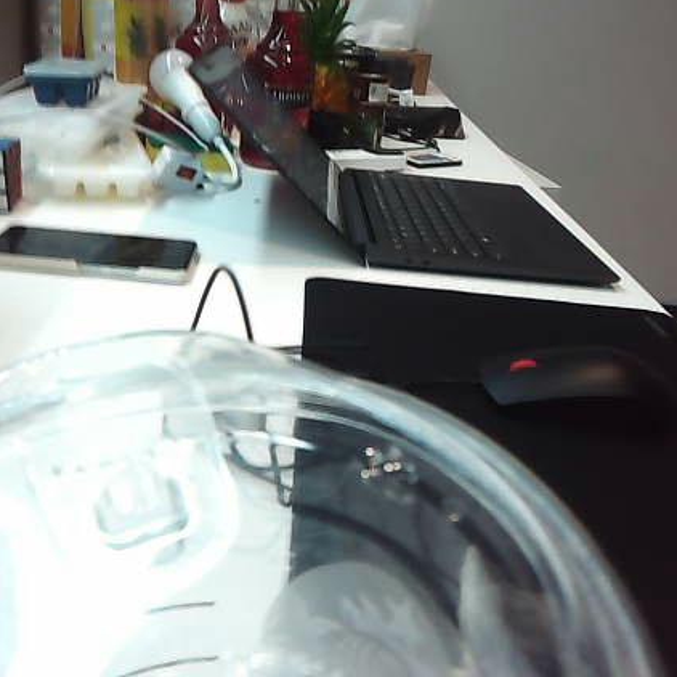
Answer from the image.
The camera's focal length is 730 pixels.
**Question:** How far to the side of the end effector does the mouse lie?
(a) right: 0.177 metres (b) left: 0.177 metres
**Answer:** a

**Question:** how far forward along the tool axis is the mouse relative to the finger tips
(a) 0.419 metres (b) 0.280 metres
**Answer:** b

